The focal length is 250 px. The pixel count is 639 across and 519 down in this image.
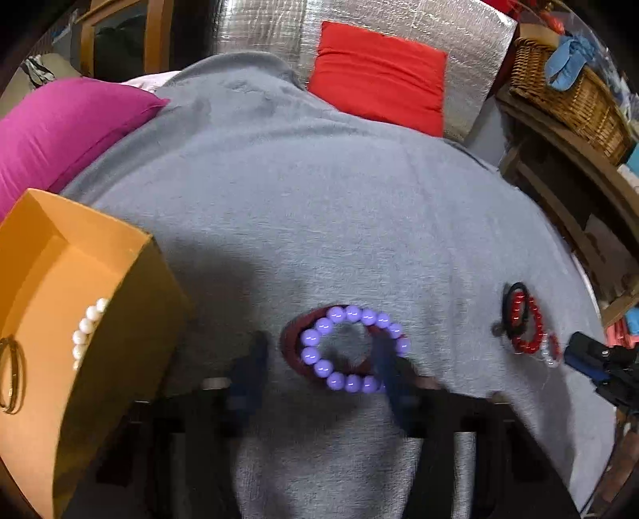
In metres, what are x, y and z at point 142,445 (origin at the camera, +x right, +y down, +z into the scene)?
(-0.051, 0.050, 0.044)

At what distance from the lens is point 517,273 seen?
0.670 ft

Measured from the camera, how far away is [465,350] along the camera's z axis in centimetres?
13.9

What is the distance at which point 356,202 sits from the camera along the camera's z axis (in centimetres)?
21.4

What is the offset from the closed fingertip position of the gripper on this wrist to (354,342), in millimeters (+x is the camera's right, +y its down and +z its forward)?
(21, 4, 4)

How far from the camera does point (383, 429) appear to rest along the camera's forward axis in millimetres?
106

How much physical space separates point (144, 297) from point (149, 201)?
0.15 metres

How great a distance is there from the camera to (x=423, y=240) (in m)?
0.20

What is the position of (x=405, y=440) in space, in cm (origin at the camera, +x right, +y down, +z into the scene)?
(4.6, 8.8, 10.2)

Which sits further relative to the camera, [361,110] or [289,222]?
[361,110]

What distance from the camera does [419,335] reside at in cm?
14.1

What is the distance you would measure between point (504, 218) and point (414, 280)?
10.03 inches

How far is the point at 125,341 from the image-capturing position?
6.9cm

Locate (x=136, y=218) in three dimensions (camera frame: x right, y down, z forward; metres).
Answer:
(-0.155, -0.047, 0.163)

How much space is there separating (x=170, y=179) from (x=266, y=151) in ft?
0.37

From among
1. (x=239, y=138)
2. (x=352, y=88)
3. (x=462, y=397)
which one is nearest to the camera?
(x=462, y=397)

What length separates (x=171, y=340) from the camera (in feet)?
0.35

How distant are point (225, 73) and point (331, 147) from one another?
289 mm

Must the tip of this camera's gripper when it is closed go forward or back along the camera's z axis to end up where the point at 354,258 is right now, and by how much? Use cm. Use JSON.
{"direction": "forward", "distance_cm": 4.1}

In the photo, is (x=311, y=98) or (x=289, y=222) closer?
(x=289, y=222)

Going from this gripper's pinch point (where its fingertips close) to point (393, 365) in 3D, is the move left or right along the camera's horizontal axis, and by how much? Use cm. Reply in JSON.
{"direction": "right", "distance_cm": 3.0}

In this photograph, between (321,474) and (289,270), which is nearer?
(321,474)

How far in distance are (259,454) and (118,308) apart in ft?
0.29

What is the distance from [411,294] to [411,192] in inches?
5.58

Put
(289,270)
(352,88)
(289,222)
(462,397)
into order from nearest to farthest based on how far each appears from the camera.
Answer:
(462,397)
(289,270)
(289,222)
(352,88)

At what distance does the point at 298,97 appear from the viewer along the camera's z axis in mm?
363

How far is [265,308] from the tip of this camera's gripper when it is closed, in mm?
36
